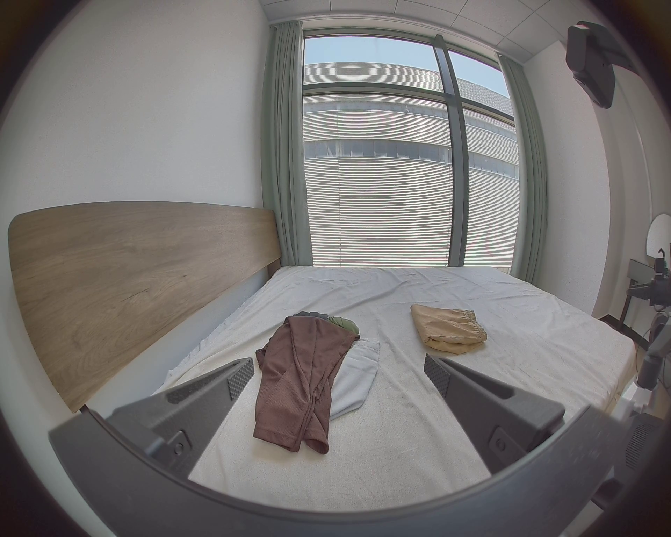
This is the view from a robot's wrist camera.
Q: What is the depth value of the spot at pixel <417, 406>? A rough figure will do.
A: 13 in, roughly.
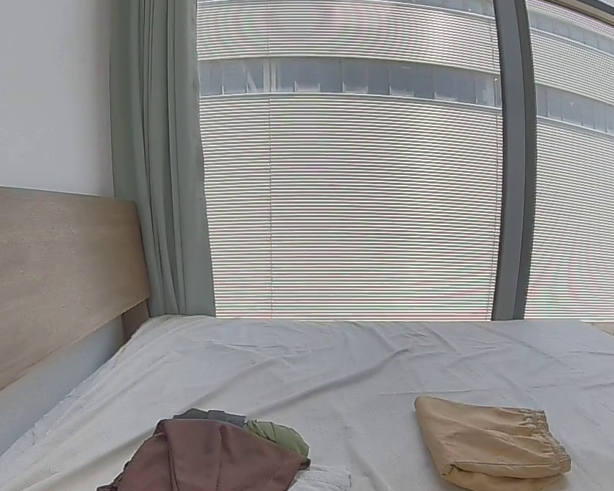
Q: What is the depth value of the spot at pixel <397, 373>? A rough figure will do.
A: 37 in, roughly.
